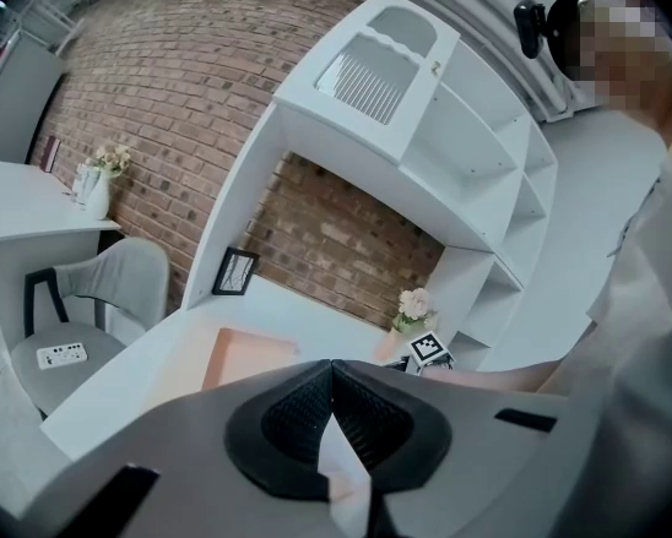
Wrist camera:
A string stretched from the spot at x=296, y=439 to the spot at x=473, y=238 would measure 61cm.
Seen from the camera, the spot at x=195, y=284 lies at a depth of 36cm.
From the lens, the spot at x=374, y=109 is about 33cm away.
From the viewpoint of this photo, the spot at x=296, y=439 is 7cm away.
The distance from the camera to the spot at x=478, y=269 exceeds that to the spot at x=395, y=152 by 16cm.
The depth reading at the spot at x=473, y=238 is 47cm.
